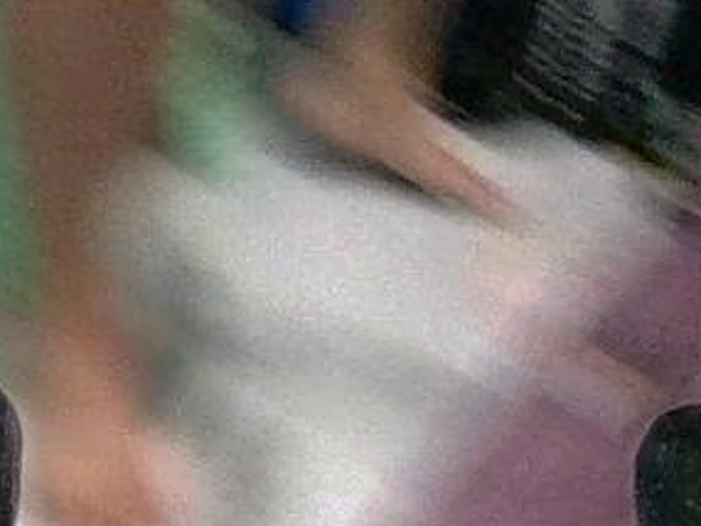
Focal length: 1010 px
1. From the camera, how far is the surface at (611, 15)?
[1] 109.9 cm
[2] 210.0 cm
[1] 109.9 cm
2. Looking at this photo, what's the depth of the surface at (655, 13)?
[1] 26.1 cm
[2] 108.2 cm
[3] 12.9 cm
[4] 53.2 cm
[2] 108.2 cm
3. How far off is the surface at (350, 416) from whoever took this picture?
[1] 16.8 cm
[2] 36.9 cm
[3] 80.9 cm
[3] 80.9 cm
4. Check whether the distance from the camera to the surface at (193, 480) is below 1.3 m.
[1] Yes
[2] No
[1] Yes
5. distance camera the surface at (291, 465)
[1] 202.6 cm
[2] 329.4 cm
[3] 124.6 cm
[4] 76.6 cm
[4] 76.6 cm
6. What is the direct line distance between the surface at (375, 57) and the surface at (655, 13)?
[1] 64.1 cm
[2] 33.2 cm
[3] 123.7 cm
[2] 33.2 cm
